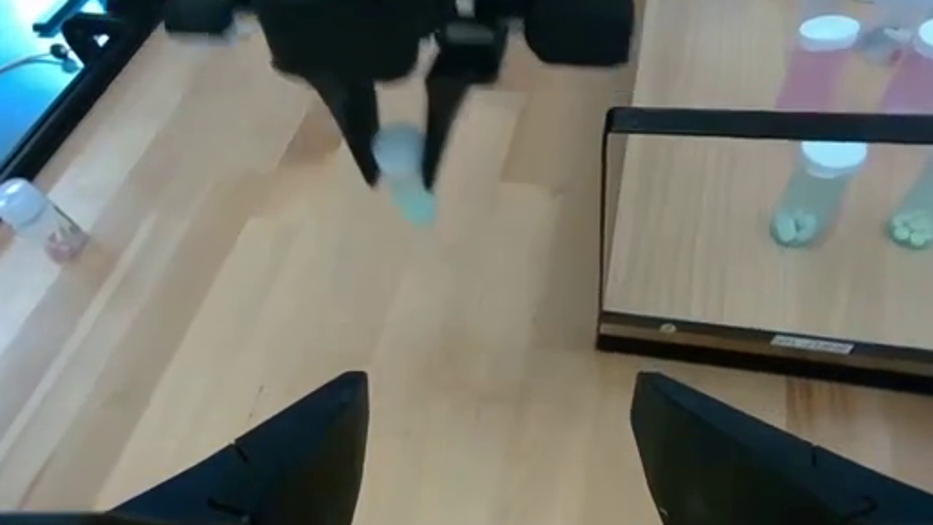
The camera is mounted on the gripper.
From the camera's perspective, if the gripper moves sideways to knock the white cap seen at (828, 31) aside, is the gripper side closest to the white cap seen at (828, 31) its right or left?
right
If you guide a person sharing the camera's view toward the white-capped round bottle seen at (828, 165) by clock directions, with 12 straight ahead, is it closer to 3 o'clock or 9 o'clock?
3 o'clock
